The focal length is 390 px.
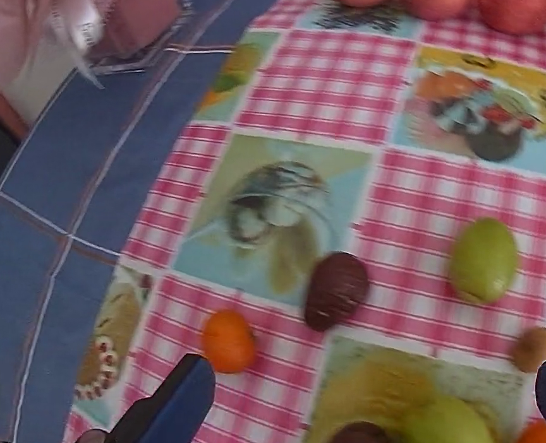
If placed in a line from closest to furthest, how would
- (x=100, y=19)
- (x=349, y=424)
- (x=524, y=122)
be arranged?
1. (x=349, y=424)
2. (x=524, y=122)
3. (x=100, y=19)

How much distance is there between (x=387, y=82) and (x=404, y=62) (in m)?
0.028

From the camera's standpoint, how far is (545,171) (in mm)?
208

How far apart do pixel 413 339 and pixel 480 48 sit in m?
0.254

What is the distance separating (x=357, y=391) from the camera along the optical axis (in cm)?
19.2

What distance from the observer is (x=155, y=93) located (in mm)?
366

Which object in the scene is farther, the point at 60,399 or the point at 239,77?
the point at 239,77

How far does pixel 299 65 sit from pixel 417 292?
214 mm

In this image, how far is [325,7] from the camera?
357mm

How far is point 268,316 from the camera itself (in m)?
0.228

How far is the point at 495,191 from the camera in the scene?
8.48 inches

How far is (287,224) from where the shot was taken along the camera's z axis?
25.1 cm

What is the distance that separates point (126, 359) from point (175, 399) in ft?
0.599

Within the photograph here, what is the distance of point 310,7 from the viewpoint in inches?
14.33

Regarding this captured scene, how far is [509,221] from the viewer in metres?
0.205

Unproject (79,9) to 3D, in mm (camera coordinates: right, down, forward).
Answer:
(-181, -181, 272)

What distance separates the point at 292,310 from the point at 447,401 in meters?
0.104

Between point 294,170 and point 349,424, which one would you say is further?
point 294,170

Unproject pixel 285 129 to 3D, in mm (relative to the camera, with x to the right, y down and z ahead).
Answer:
(8, -68, 286)

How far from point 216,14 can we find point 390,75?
24.6 centimetres

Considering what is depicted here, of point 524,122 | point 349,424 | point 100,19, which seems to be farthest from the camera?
point 100,19

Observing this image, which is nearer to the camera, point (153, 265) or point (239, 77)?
point (153, 265)

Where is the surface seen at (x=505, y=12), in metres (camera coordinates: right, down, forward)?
(0.185, -0.187, 0.254)
